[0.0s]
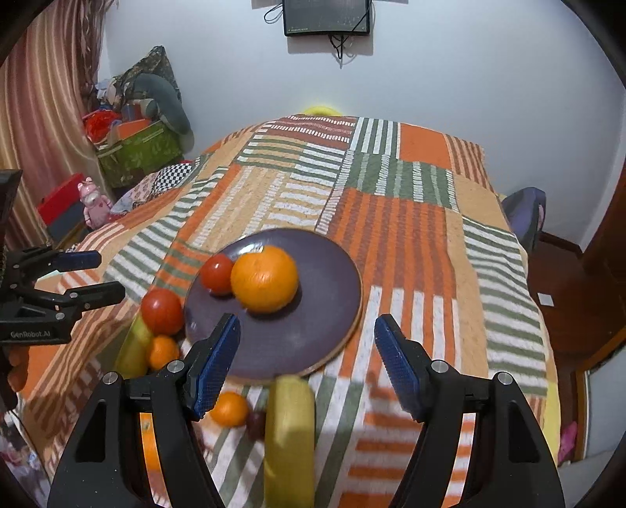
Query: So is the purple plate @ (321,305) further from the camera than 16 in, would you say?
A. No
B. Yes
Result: A
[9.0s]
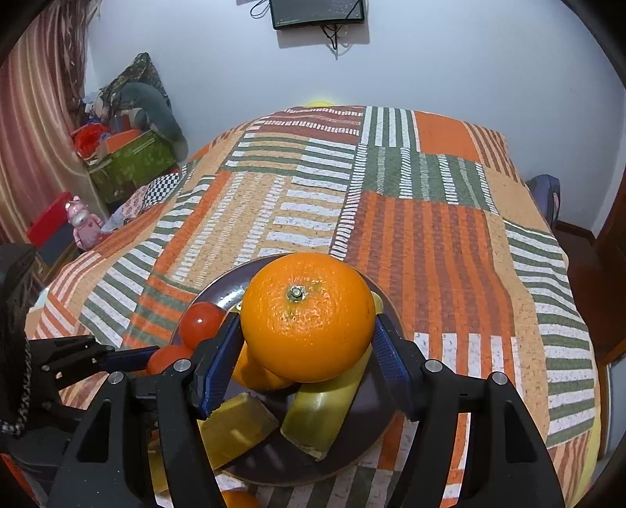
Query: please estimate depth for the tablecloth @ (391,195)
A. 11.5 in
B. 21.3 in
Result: A
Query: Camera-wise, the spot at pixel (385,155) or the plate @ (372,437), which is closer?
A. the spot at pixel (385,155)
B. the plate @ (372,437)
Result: B
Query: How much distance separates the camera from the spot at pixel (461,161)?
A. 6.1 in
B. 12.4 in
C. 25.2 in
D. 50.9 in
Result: B
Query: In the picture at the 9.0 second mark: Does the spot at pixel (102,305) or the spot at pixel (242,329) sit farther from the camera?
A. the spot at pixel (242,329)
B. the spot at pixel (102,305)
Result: B
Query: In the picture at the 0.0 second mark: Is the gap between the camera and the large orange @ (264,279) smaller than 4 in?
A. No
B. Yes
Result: A
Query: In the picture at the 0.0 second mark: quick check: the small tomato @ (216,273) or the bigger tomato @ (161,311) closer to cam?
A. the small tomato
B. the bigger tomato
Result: B
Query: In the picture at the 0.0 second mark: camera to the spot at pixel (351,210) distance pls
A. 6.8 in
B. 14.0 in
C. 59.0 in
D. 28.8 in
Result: B
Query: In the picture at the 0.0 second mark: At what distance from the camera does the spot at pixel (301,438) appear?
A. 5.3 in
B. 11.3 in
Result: A
